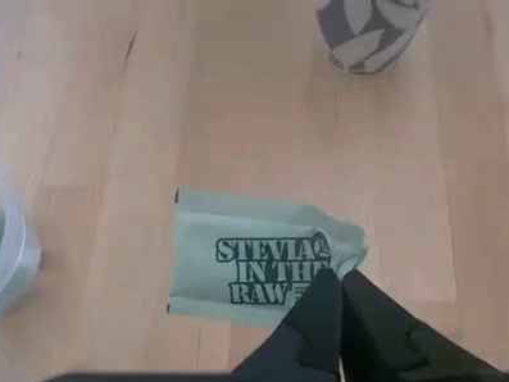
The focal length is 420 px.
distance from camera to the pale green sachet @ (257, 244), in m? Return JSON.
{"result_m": 0.105}
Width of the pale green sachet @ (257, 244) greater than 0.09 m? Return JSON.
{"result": false}
